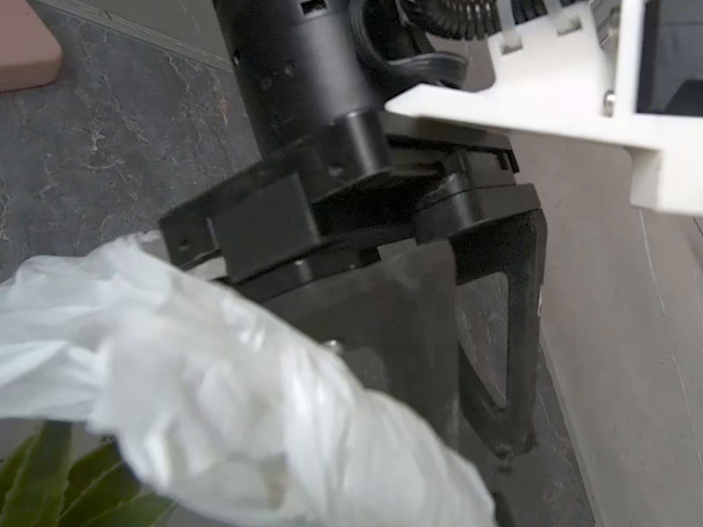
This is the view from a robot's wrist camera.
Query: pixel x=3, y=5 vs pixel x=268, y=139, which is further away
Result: pixel x=3, y=5
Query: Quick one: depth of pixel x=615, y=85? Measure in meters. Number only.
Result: 0.109
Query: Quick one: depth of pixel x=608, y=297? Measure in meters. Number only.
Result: 0.580
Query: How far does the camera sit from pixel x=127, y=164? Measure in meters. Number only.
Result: 0.499
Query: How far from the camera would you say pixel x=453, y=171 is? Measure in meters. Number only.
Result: 0.132
